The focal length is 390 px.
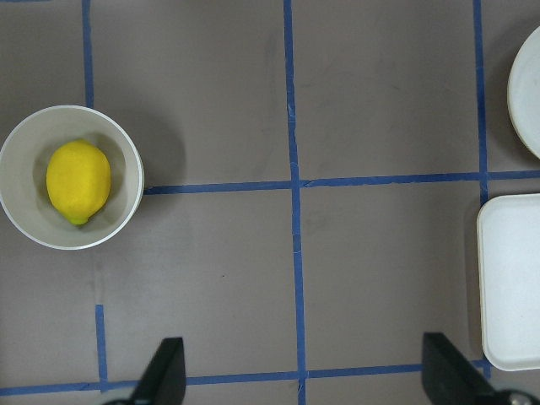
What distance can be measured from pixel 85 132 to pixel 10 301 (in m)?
0.231

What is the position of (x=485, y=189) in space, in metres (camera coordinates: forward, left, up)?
(0.493, -0.269, 0.017)

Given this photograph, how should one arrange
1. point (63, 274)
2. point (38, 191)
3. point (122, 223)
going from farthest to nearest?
point (63, 274), point (38, 191), point (122, 223)

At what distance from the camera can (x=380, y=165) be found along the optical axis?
0.488m

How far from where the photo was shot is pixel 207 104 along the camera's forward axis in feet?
1.573

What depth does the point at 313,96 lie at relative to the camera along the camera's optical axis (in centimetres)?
48.3

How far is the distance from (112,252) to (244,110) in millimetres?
238

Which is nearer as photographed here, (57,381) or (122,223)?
(122,223)

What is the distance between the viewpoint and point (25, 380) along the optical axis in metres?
0.482

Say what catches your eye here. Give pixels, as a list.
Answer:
- bowl [126, 202]

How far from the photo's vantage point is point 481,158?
0.492 metres

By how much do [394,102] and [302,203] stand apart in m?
0.170

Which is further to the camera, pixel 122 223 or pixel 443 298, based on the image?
pixel 443 298

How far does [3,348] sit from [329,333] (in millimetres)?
403

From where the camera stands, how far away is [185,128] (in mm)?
479

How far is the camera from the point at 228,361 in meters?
0.489

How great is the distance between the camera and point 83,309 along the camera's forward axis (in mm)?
482

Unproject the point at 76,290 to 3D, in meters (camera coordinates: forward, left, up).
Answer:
(0.481, 0.240, -0.108)
